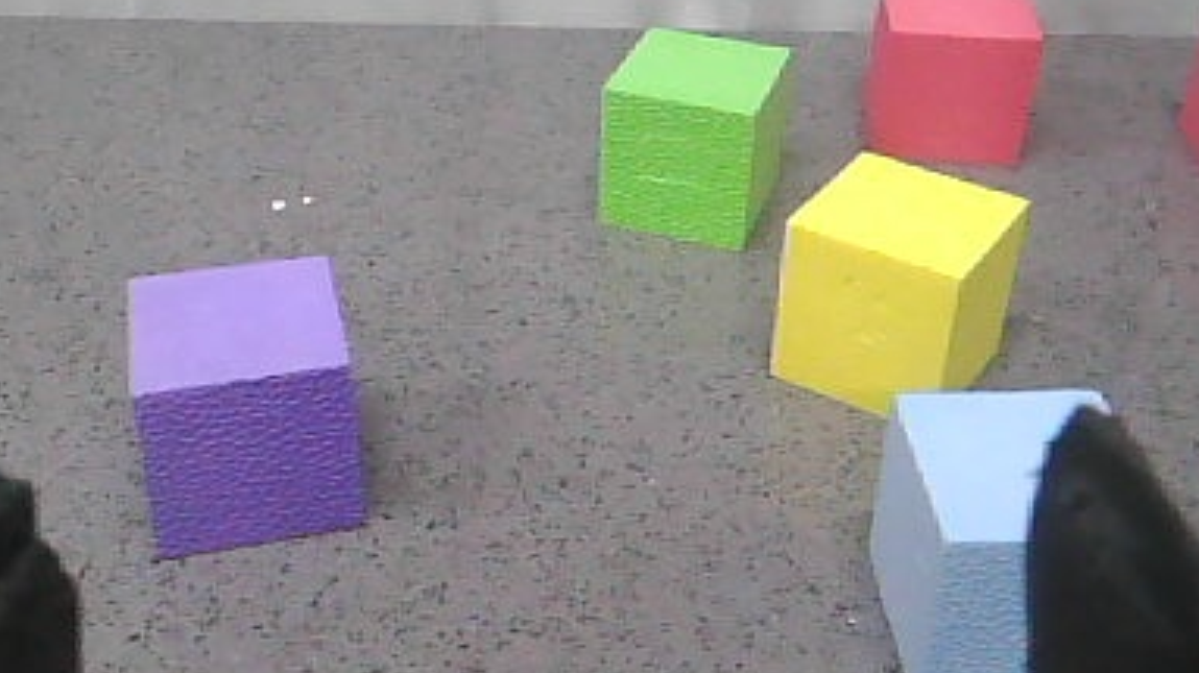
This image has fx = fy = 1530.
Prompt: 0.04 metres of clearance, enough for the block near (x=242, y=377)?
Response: no

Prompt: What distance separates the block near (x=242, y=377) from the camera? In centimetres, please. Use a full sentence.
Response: From the viewpoint of this photo, the block near (x=242, y=377) is 41.9 centimetres away.

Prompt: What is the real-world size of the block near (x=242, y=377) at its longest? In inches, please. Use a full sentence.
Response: The longest measurement of the block near (x=242, y=377) is around 3.2 inches.

